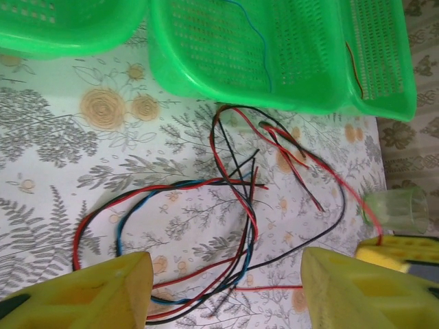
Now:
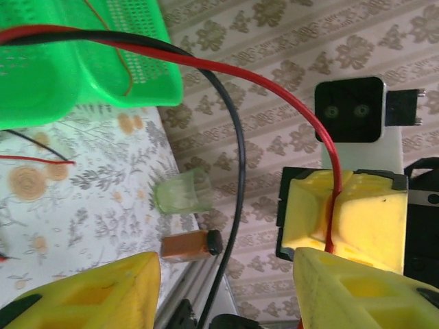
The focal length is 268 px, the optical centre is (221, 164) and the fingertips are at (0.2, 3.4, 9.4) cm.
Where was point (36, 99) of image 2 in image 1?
[315, 99]
